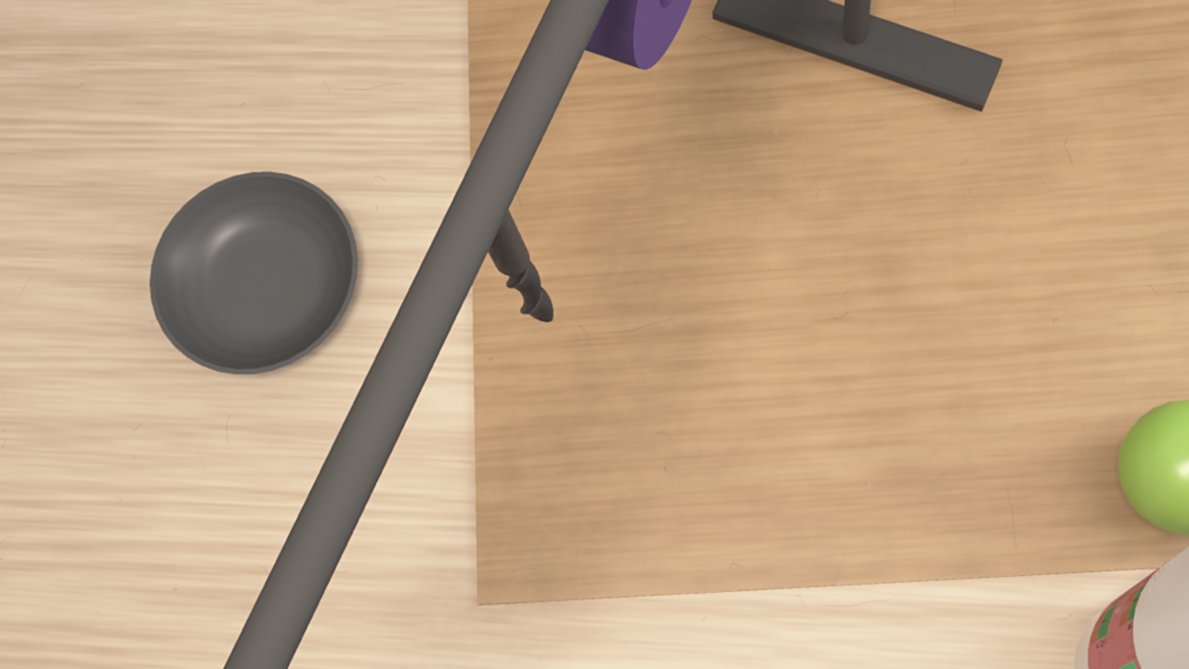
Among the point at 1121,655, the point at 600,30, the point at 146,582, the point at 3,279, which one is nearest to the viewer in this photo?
the point at 600,30

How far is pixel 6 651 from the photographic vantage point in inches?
34.49

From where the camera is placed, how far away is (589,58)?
0.934 m

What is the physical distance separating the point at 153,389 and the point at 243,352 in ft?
0.188

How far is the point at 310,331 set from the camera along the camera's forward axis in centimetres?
89.8

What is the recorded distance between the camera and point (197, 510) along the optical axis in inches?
34.89

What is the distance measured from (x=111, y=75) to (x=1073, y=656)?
63.2 cm

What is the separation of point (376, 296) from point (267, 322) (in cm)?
6.2

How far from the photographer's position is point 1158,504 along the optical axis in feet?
2.555

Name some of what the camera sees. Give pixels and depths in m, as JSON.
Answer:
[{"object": "bowl", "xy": [254, 272], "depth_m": 0.918}]

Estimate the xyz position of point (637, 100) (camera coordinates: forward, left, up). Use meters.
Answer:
(0.922, -0.024, 0.132)

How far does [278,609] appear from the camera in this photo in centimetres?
38.3

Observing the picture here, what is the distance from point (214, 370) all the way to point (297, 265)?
0.255 feet

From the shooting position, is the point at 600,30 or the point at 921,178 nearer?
the point at 600,30

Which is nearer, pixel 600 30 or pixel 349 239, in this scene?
pixel 600 30

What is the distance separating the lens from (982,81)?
0.888m

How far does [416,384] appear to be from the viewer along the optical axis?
1.311 feet

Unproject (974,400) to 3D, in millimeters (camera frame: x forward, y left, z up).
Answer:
(851, -198, -35)
